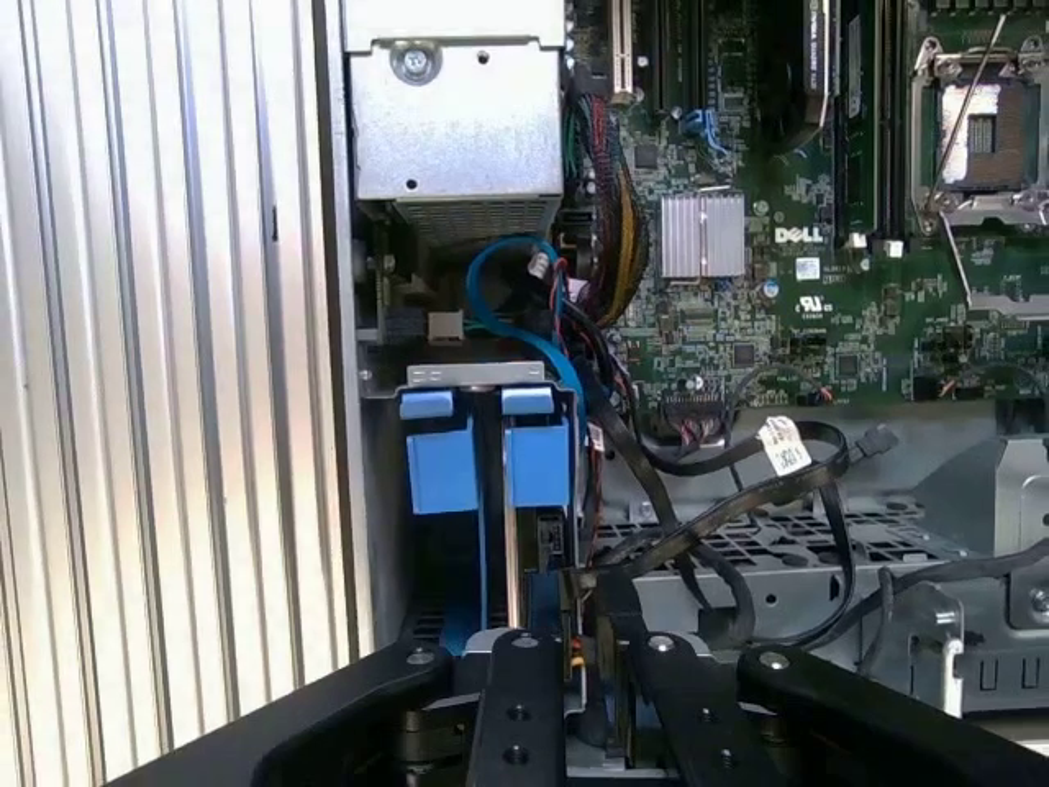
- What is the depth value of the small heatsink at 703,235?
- 33.3 centimetres
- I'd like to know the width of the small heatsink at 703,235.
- 4.3 centimetres
